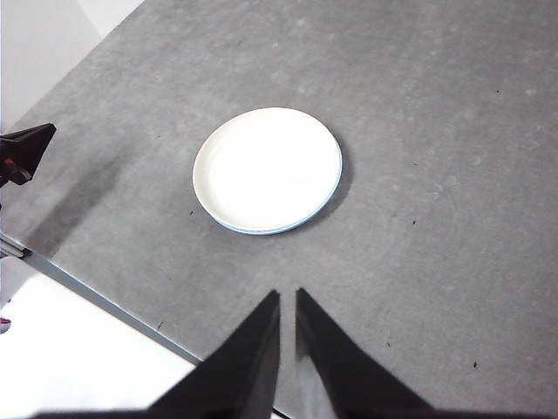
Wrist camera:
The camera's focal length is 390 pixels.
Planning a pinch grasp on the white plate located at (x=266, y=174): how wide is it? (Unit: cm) 19.7 cm
